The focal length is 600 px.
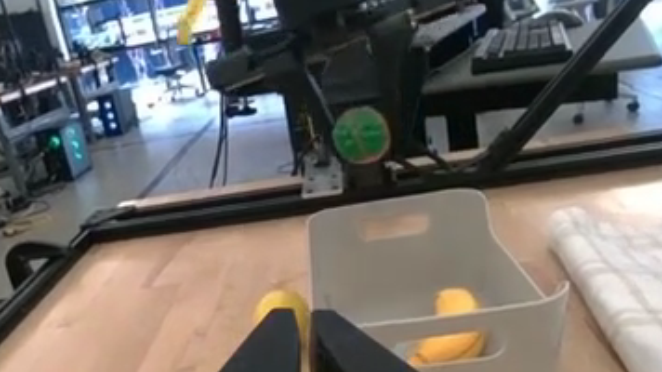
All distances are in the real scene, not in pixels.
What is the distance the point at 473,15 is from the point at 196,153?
3648mm

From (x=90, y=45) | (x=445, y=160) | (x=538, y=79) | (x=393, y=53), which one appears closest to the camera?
(x=393, y=53)

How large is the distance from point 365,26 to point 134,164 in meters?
4.712

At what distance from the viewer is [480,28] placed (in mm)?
1658

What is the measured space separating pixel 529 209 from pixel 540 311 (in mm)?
353

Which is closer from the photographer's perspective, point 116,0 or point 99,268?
point 99,268

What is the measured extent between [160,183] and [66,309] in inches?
144.45

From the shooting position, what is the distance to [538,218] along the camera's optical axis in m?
0.629

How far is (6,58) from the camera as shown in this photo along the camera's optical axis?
14.429 ft

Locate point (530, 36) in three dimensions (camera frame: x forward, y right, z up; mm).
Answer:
(1216, 370, 279)

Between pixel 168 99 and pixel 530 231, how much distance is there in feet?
17.621

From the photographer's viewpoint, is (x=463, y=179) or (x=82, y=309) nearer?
(x=82, y=309)

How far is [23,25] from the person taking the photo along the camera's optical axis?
185.96 inches

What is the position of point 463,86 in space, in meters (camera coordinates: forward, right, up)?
(1.059, 0.217, 0.163)

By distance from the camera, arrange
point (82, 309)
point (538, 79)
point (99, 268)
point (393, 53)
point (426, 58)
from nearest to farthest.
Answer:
point (393, 53), point (82, 309), point (99, 268), point (538, 79), point (426, 58)

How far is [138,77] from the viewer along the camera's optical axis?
540.1cm

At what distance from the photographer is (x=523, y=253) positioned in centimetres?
55.8

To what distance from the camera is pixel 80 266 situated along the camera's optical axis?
680 millimetres

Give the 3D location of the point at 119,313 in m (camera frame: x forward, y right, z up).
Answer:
(0.547, -0.202, -0.121)

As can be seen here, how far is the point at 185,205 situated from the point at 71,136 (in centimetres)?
450.1

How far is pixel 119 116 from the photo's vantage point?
17.275ft

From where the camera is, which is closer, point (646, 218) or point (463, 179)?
point (646, 218)

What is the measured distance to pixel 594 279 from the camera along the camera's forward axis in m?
0.440
